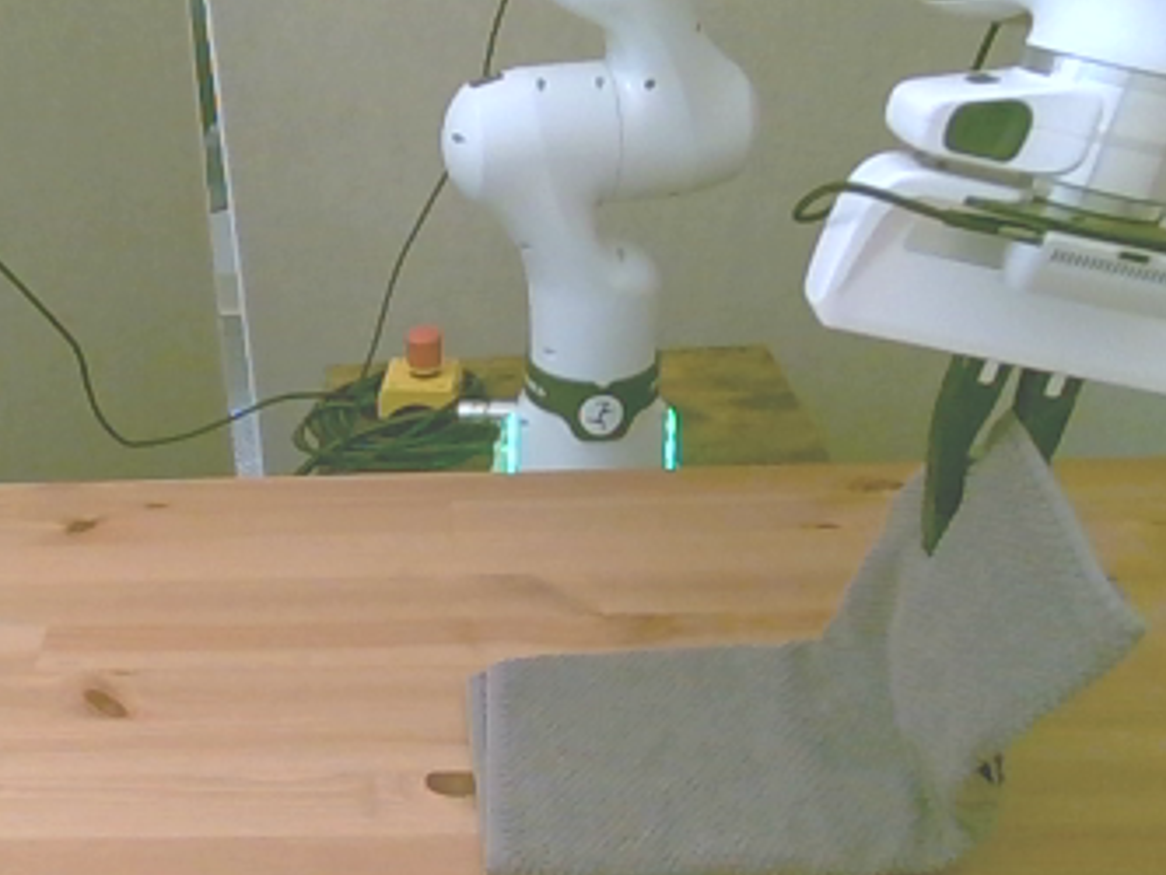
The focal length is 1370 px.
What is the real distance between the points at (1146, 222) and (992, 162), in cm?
7.1
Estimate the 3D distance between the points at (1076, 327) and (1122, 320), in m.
0.018
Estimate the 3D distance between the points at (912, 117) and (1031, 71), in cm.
5.1
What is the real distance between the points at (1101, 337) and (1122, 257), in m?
0.034
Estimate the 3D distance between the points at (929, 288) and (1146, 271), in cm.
8.7
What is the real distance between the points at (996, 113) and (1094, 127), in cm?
3.6
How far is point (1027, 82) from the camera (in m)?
0.545
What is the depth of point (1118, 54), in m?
0.519
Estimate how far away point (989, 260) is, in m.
0.577
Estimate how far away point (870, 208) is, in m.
0.569
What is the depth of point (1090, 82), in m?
0.528
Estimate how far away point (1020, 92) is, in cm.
53.9
